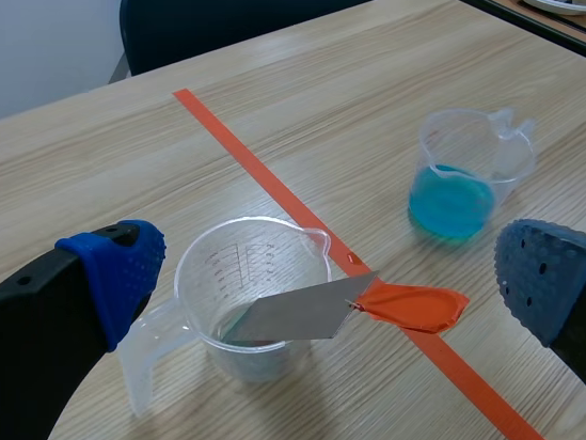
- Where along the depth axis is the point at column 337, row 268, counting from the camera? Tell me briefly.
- It's about 14.2 in away.
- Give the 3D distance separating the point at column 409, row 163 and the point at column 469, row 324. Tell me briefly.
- Just about 7.4 in.
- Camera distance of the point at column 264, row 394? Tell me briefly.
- Depth: 11.5 in.
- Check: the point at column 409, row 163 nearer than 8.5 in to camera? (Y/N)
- N
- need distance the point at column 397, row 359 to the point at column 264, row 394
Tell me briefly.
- I get 4.0 in.
